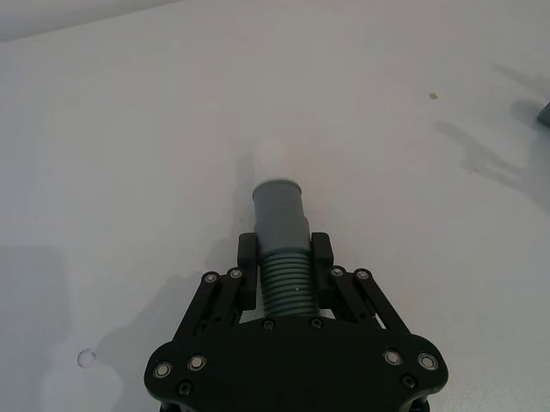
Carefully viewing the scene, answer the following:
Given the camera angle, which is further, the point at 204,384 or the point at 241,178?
the point at 241,178

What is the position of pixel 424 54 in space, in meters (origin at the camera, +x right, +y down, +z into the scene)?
(0.122, -0.125, 0.274)

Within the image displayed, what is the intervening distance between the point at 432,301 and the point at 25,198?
0.794 feet

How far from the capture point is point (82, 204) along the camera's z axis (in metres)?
0.201

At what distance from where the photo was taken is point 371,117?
234 mm

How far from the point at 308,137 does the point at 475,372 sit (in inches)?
6.23

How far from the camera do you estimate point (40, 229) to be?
19.3cm

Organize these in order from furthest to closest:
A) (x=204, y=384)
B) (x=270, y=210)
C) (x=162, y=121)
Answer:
(x=162, y=121) → (x=270, y=210) → (x=204, y=384)

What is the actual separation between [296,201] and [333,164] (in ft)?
0.167

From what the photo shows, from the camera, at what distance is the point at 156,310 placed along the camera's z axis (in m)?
0.178

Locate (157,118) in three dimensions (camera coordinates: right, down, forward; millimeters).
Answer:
(-81, -62, 233)

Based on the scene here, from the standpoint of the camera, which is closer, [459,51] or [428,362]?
[428,362]

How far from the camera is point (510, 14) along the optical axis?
1.072 ft

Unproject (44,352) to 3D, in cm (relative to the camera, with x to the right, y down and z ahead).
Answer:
(-11.2, 7.0, 16.2)

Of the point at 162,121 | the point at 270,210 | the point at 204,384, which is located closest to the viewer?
the point at 204,384

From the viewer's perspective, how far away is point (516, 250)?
20.3cm

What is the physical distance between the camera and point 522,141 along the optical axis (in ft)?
0.808

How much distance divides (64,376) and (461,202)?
0.238m

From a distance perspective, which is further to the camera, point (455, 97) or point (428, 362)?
point (455, 97)

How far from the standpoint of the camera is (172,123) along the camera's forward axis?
0.232m

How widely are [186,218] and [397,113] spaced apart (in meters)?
0.162

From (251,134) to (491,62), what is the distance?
221mm

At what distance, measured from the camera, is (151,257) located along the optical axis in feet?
0.622
